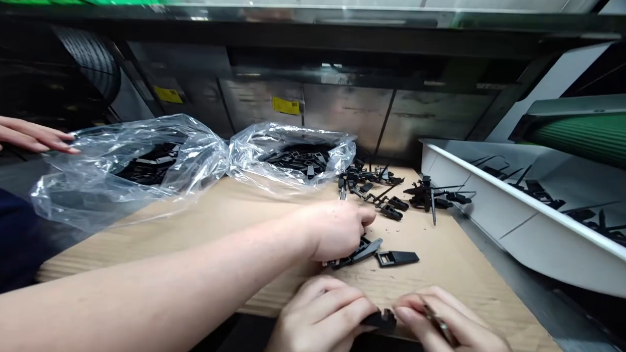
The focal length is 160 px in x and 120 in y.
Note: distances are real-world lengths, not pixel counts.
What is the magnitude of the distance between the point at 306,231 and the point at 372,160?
0.507 m

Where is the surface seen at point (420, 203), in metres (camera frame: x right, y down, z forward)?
(0.223, 0.074, 0.309)

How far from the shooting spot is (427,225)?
0.259m

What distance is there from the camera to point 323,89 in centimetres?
46.0

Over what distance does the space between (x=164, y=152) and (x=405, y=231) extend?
0.606m

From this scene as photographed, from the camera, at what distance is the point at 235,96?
54.9 cm

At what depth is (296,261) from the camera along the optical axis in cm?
14.3

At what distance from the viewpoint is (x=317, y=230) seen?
0.537 feet

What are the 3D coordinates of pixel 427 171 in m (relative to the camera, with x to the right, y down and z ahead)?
(0.322, -0.016, 0.418)

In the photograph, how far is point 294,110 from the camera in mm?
491

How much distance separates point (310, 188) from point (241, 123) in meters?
0.476

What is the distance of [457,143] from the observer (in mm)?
426

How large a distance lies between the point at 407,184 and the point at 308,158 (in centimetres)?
27.3

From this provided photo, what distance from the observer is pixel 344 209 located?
0.620 feet

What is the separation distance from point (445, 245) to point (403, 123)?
801 millimetres

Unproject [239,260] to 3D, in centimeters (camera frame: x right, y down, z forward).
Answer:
(-4.8, 7.4, 11.4)

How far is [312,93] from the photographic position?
1.574ft
